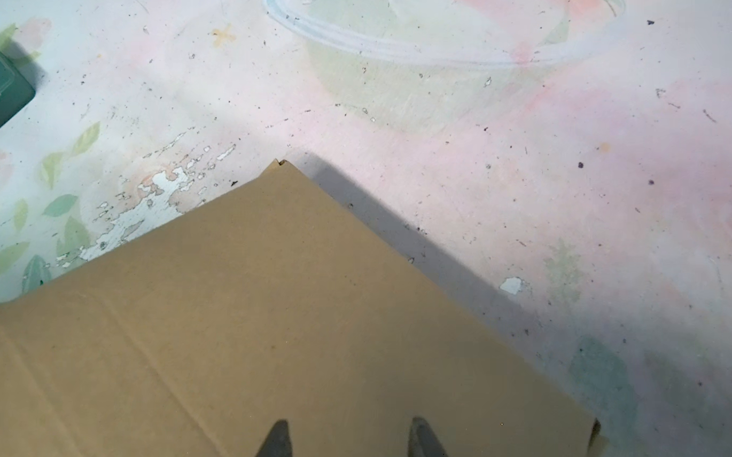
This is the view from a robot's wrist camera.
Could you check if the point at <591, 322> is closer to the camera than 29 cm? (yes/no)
Yes
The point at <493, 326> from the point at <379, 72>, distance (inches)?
It's about 7.3 in.
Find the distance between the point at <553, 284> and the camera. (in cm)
Somewhere near 22.0 cm.
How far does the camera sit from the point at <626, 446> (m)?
Close to 0.193 m.
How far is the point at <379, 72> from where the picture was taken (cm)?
I'd say 27.6 cm.
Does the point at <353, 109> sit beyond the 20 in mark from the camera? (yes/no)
No
